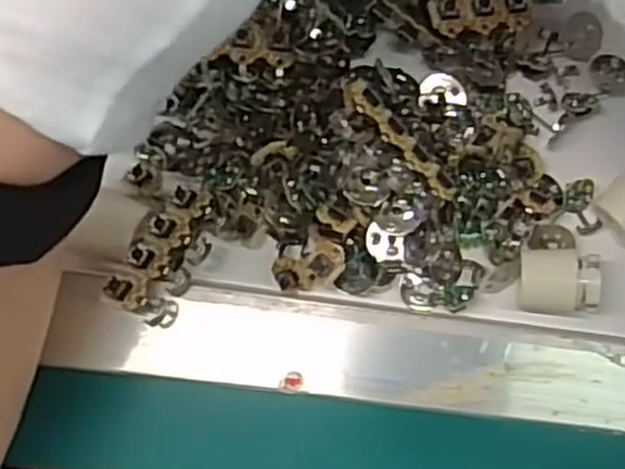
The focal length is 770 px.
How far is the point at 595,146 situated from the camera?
10.13 inches

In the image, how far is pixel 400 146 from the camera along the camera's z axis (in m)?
0.232

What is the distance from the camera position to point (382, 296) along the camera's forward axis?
257 mm

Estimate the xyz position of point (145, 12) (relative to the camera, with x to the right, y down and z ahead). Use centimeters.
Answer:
(-2.8, -3.8, 14.6)

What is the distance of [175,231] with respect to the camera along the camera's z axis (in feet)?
0.794

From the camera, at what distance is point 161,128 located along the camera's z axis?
268mm

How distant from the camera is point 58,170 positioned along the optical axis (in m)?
0.176

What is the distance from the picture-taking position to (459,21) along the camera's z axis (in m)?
0.240

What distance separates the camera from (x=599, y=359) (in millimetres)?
232

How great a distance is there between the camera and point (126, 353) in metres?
0.306
